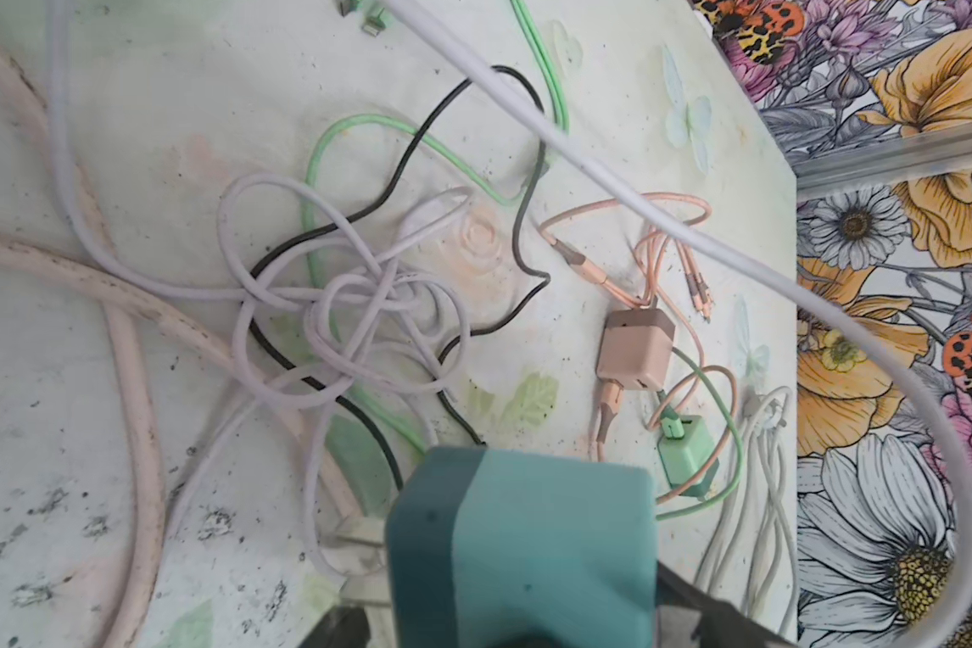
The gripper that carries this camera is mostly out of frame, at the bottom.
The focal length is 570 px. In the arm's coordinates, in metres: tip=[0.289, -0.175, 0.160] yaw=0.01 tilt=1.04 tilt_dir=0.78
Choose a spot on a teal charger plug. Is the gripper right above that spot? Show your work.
Teal charger plug: at (533, 573)
Going straight down, the gripper lands at: (176, 538)
Gap right in the picture ≈ 0.000 m
Gap up in the picture ≈ 0.011 m, ignoring height (the point only appears below the landing spot because of the viewpoint)
Picture right, in the arm's axes = (cos(yaw), sin(yaw)) = (cos(0.01), sin(0.01)) = (1.000, 0.010)
Picture up, in the arm's axes = (-sin(yaw), cos(yaw)) = (-0.010, 1.000)
Move = gap right × picture right + gap up × picture up = 0.000 × (1.000, 0.010) + 0.011 × (-0.010, 1.000) = (0.000, 0.011) m
New position = tip + move = (0.289, -0.175) + (0.000, 0.011) = (0.289, -0.164) m
Length of the move = √(0.000² + 0.011²) = 0.011 m
Lined up (within 0.02 m)? 0.011 < 0.02, so yes
